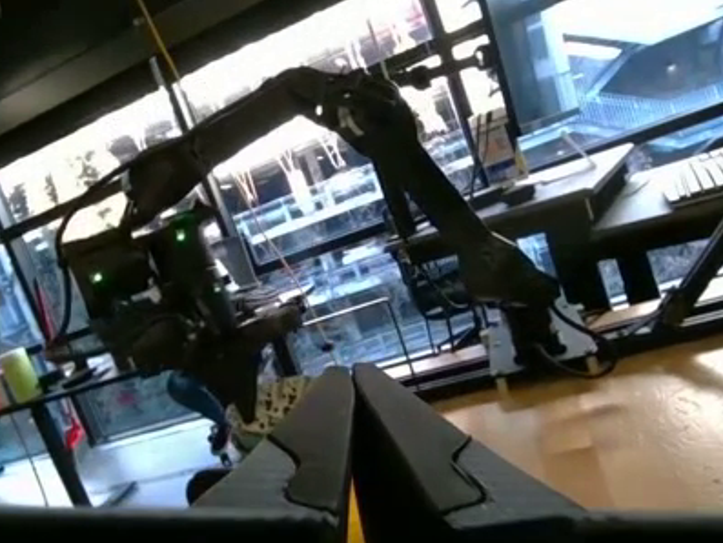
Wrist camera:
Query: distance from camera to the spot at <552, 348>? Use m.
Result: Maybe 0.755 meters.
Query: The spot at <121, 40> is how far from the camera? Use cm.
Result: The camera is 323.7 centimeters from the spot at <121, 40>.
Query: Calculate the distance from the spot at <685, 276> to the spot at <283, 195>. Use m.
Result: Somewhere around 2.819 meters.
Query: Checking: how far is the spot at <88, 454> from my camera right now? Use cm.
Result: I'd say 376.1 centimeters.
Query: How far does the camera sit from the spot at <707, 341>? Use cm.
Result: Close to 72.4 centimeters.
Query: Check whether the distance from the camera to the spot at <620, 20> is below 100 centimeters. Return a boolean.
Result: false
